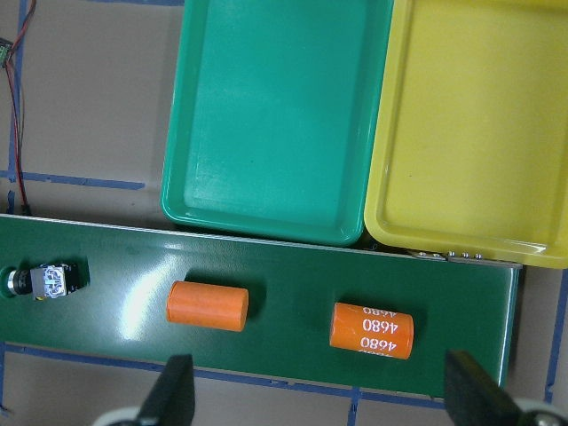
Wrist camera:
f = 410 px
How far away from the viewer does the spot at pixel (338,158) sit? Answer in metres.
0.518
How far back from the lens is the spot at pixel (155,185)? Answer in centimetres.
54.1
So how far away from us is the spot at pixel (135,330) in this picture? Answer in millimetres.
474
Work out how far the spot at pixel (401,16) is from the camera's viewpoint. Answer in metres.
0.483
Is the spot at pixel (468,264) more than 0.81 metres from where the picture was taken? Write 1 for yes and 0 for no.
0
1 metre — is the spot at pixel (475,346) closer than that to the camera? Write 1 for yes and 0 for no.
1
